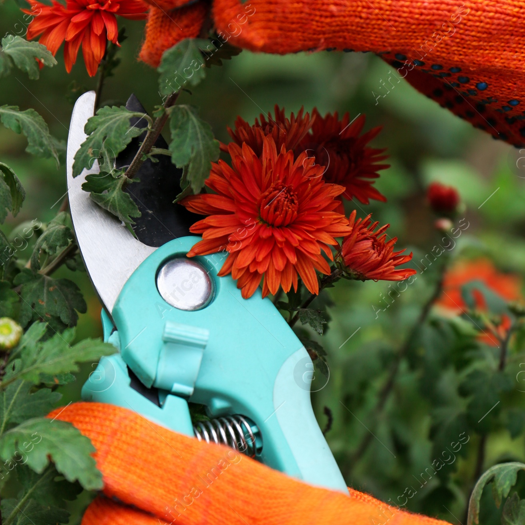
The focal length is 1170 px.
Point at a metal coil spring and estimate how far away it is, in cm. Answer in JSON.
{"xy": [231, 433], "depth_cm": 35.3}
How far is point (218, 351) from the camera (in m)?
0.356
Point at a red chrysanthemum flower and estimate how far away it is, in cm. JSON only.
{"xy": [268, 218], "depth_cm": 36.2}
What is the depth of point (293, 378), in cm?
35.8
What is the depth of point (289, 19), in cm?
34.0
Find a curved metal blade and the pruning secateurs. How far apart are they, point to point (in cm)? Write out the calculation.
Curved metal blade: at (97, 223), depth ≈ 36.7 cm
Pruning secateurs: at (191, 332), depth ≈ 34.8 cm
Gap in the image plane ≈ 4.4 cm
Depth gap = 36.7 − 34.8 = 1.9 cm
Distance = √(gap in the image plane² + depth gap²) = √(4.4² + 1.9²) = 4.8 cm
